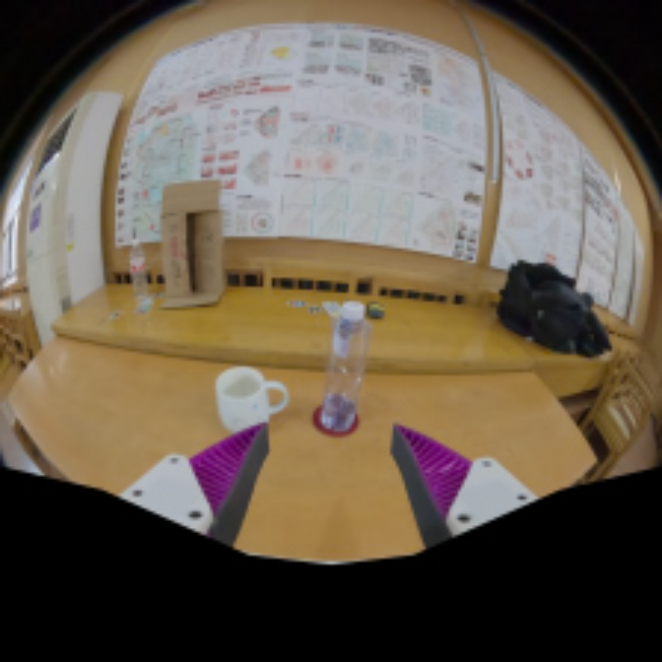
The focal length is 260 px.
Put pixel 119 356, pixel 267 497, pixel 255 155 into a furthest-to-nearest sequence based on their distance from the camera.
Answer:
pixel 255 155, pixel 119 356, pixel 267 497

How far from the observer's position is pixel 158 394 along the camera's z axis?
1.502 ft

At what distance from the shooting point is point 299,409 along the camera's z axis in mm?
494

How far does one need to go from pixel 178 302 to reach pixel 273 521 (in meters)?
0.736

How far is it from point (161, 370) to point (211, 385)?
0.507ft

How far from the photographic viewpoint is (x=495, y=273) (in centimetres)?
102.0

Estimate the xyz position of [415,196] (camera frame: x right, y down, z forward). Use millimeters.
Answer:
(323, -515, 864)

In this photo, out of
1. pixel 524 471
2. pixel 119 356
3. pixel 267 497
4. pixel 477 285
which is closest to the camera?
pixel 267 497

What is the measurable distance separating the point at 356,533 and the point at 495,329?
2.847 ft

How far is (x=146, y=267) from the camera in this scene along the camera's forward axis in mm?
940

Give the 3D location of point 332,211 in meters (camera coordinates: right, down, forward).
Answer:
(0.004, -0.441, 0.890)

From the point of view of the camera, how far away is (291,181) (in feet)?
2.721

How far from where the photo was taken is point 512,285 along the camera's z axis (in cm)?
80.6

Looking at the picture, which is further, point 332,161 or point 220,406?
point 332,161

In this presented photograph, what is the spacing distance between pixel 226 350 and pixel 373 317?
0.456 meters

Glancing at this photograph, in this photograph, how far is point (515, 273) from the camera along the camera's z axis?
2.567 feet

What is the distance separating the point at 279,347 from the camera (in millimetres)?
604

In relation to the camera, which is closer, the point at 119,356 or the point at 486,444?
the point at 486,444

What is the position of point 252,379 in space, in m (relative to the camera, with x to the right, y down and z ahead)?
(-0.137, 0.086, 0.432)

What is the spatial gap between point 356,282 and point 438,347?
1.484ft

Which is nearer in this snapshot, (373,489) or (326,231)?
(373,489)

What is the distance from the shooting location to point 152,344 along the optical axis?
1.855 ft

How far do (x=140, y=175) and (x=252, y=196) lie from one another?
0.605 metres
